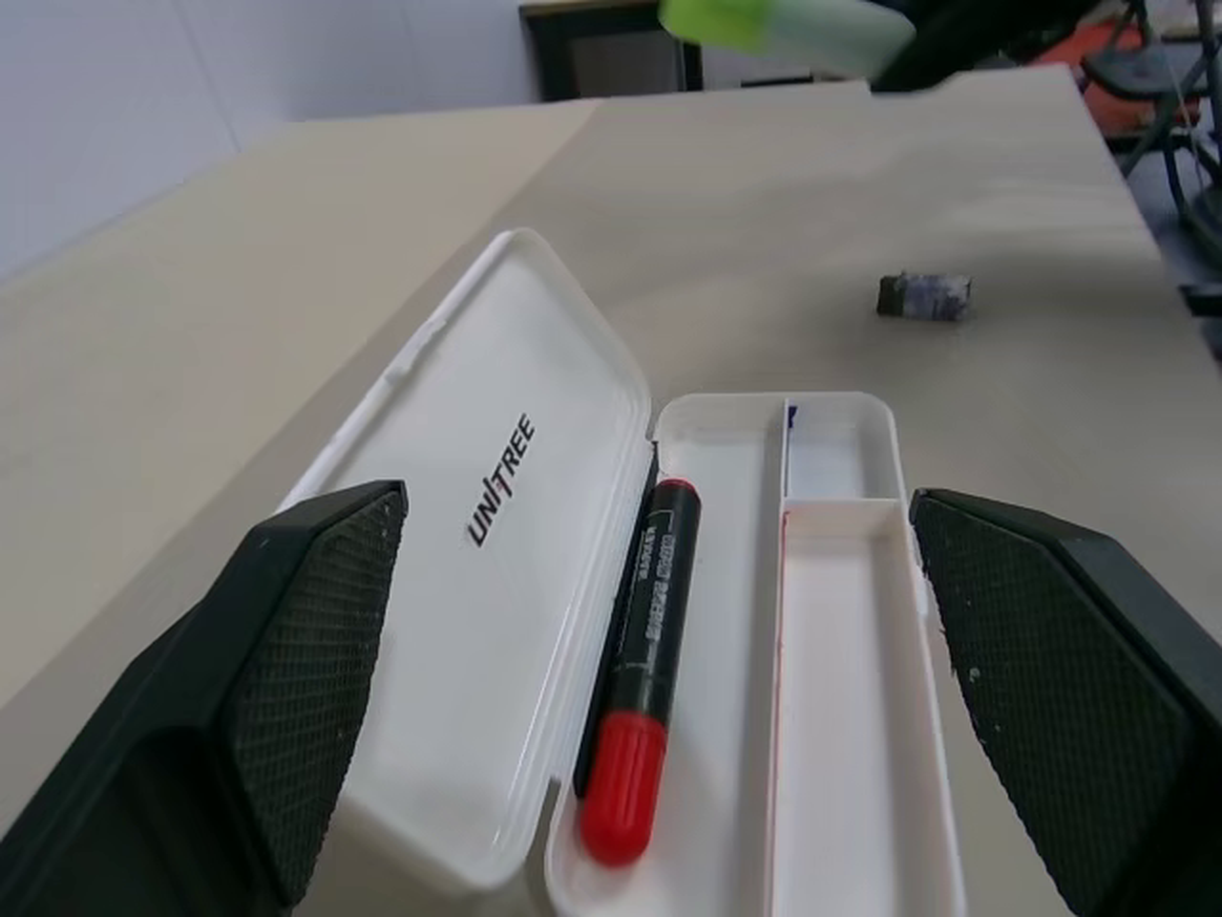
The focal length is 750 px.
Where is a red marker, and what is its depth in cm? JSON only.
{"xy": [621, 797], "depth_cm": 17.8}
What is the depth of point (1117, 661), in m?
0.063
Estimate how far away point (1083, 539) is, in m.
0.074
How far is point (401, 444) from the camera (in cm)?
18.8
